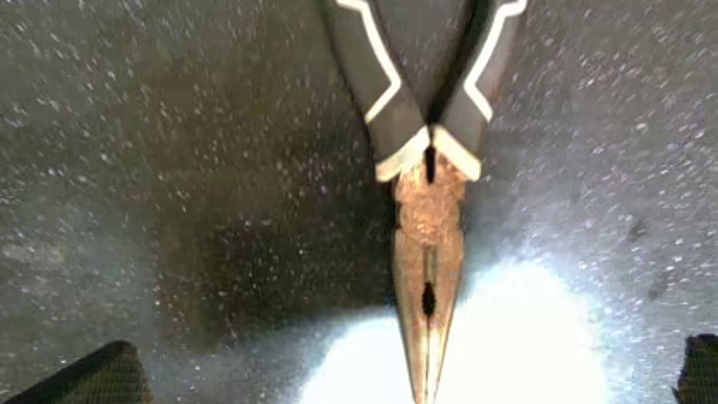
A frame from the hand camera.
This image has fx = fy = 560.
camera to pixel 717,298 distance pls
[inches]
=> 6.8 inches
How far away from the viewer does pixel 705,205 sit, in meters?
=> 0.170 meters
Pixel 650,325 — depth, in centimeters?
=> 17.2 centimeters
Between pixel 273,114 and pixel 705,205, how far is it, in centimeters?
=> 13.8 centimeters
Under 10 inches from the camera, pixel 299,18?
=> yes
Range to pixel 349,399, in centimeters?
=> 16.7 centimeters
